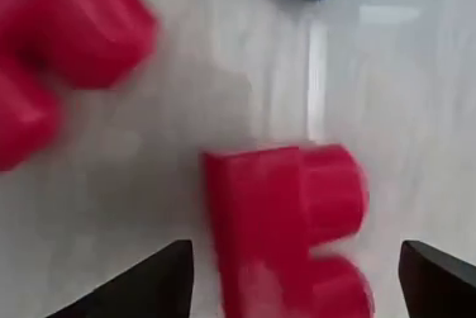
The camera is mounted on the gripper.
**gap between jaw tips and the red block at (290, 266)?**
0.8 cm

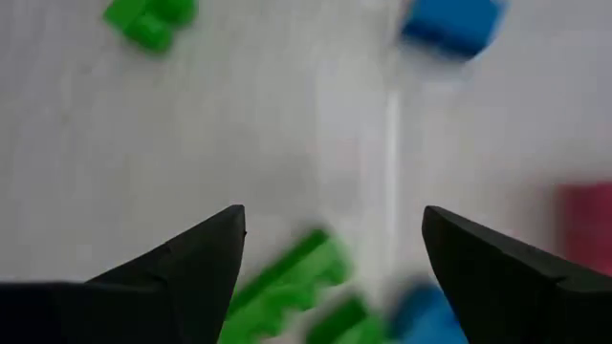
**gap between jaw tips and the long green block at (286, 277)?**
14.0 cm

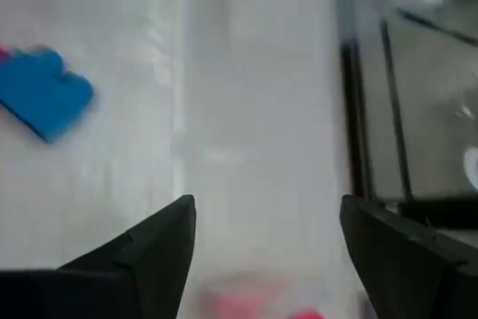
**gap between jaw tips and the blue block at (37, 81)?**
22.4 cm

